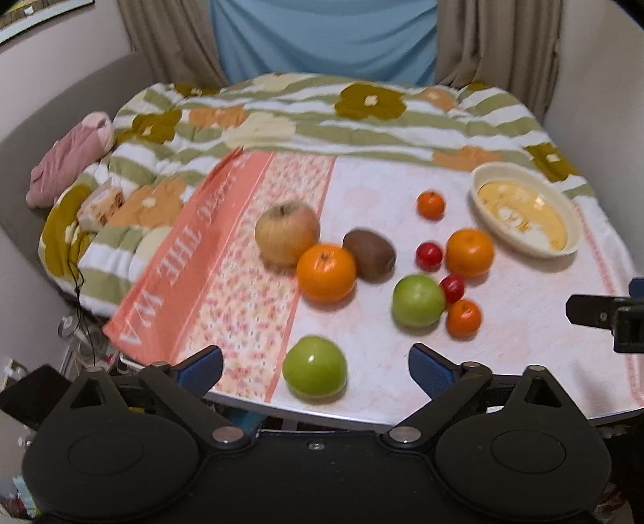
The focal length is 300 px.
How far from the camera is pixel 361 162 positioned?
46.2 cm

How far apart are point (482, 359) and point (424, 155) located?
0.673 metres

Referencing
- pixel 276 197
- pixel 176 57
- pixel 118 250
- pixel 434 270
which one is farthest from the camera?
pixel 176 57

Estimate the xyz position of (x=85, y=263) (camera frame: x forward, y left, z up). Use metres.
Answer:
(0.605, 0.595, 0.043)

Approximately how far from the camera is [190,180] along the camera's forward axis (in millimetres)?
812

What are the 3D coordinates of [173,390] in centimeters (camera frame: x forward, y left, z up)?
(8.0, 4.3, -3.3)

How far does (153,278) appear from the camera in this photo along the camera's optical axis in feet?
0.922

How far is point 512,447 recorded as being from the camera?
1.88 inches

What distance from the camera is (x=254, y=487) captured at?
0.046 m

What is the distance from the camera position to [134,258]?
2.072 ft

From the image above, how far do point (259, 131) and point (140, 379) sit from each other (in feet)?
3.205

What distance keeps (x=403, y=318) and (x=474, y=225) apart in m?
0.198

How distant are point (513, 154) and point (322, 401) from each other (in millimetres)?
920

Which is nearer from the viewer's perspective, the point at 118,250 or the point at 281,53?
the point at 118,250

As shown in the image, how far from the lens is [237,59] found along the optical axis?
126.9 cm

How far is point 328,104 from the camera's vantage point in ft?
3.145

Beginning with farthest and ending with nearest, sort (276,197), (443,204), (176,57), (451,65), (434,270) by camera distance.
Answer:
1. (176,57)
2. (451,65)
3. (276,197)
4. (443,204)
5. (434,270)

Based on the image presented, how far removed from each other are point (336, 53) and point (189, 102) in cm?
77.8

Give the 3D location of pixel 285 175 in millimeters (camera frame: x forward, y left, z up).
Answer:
(454, 49, 167)

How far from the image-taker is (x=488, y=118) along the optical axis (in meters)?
0.916

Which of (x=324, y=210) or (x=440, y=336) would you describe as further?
(x=324, y=210)

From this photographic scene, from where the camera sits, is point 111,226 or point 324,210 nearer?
point 324,210

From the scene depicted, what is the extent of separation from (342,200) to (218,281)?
20.0 cm
